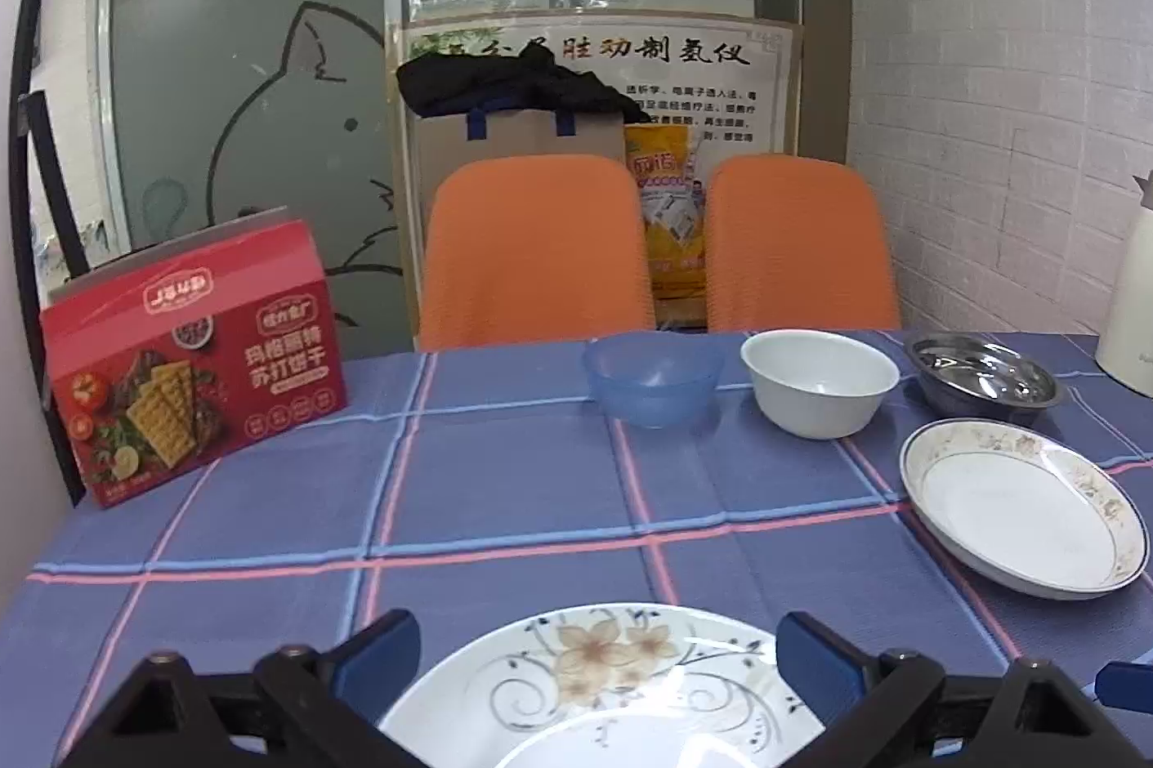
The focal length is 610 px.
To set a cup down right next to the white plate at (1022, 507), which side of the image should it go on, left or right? Right.
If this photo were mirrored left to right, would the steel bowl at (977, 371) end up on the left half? Yes.
